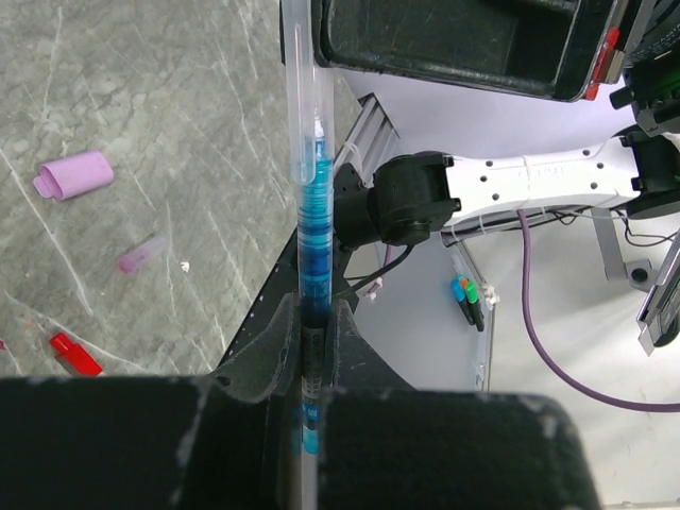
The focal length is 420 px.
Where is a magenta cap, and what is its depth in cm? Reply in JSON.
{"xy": [67, 177], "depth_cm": 26.3}
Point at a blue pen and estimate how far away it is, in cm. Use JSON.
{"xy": [457, 286], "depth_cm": 77.4}
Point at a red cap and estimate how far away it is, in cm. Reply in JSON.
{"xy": [83, 363], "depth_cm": 25.2}
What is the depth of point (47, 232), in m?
0.26
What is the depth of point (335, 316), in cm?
11.8
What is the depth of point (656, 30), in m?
0.18
